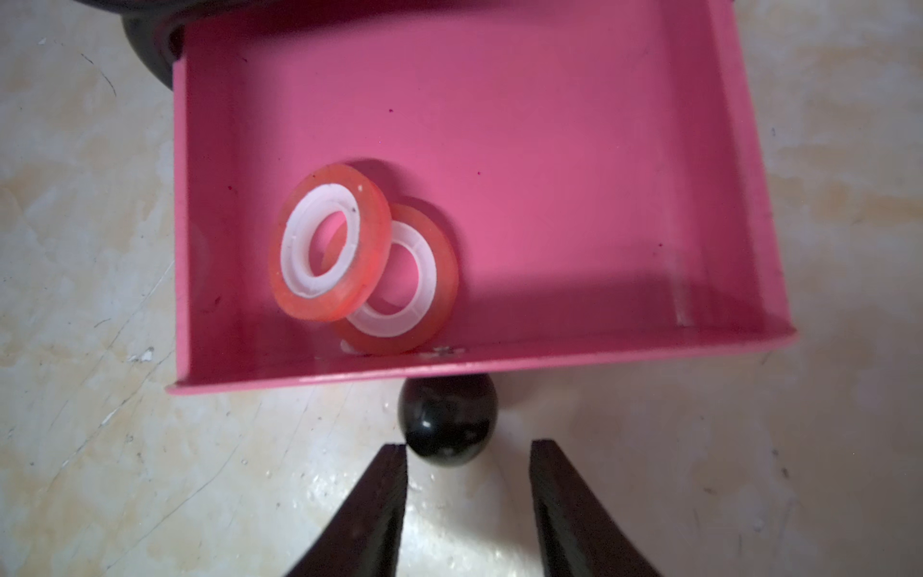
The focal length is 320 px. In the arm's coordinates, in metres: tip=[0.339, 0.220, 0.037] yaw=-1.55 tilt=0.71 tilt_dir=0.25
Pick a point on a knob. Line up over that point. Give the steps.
Knob: at (448, 423)
Going straight down, the gripper lands at: (465, 469)
Offset right in the picture ≈ -0.004 m
Offset up in the picture ≈ 0.013 m
Picture right, in the arm's axes = (cos(yaw), sin(yaw)) = (cos(-1.55), sin(-1.55)) = (0.021, -1.000)
Picture up, in the arm's axes = (-sin(yaw), cos(yaw)) = (1.000, 0.021)
Move = offset right × picture right + offset up × picture up = -0.004 × (0.021, -1.000) + 0.013 × (1.000, 0.021) = (0.013, 0.004) m
Target = tip + move = (0.339, 0.220) + (0.013, 0.004) = (0.352, 0.224) m
Length of the move = √(0.013² + 0.004²) = 0.014 m
Lined up before moving (within 0.02 m)? 0.014 < 0.02, so yes
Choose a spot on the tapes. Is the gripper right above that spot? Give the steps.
Tapes: at (372, 264)
Going straight down, the gripper lands at: (465, 469)
Offset right in the picture ≈ -0.032 m
Offset up in the picture ≈ 0.059 m
Picture right, in the arm's axes = (cos(yaw), sin(yaw)) = (cos(-1.55), sin(-1.55)) = (0.021, -1.000)
Picture up, in the arm's axes = (-sin(yaw), cos(yaw)) = (1.000, 0.021)
Move = offset right × picture right + offset up × picture up = -0.032 × (0.021, -1.000) + 0.059 × (1.000, 0.021) = (0.058, 0.033) m
Target = tip + move = (0.339, 0.220) + (0.058, 0.033) = (0.397, 0.253) m
Length of the move = √(0.058² + 0.033²) = 0.067 m
Lined up (within 0.02 m)? 0.067 ≥ 0.02, so no
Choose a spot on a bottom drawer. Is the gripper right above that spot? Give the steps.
Bottom drawer: at (548, 150)
Going straight down, the gripper lands at: (465, 469)
Offset right in the picture ≈ 0.028 m
Offset up in the picture ≈ 0.097 m
Picture right, in the arm's axes = (cos(yaw), sin(yaw)) = (cos(-1.55), sin(-1.55)) = (0.021, -1.000)
Picture up, in the arm's axes = (-sin(yaw), cos(yaw)) = (1.000, 0.021)
Move = offset right × picture right + offset up × picture up = 0.028 × (0.021, -1.000) + 0.097 × (1.000, 0.021) = (0.098, -0.026) m
Target = tip + move = (0.339, 0.220) + (0.098, -0.026) = (0.437, 0.194) m
Length of the move = √(0.098² + (-0.026)²) = 0.101 m
Lined up (within 0.02 m)? 0.101 ≥ 0.02, so no
